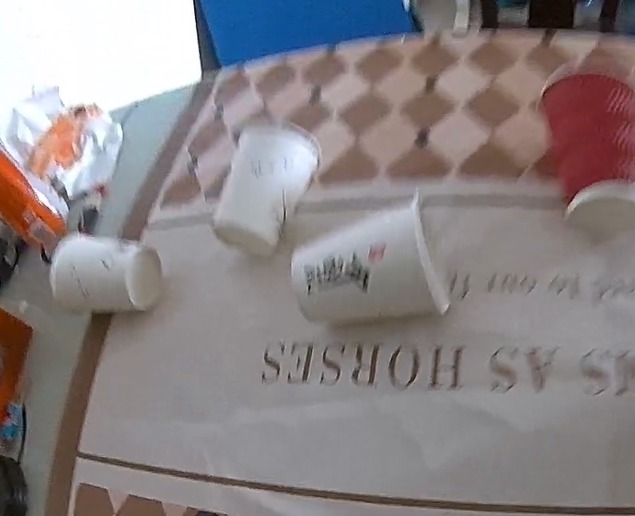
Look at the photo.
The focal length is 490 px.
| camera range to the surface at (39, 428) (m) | 0.41 |
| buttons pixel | not visible |
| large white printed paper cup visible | true |
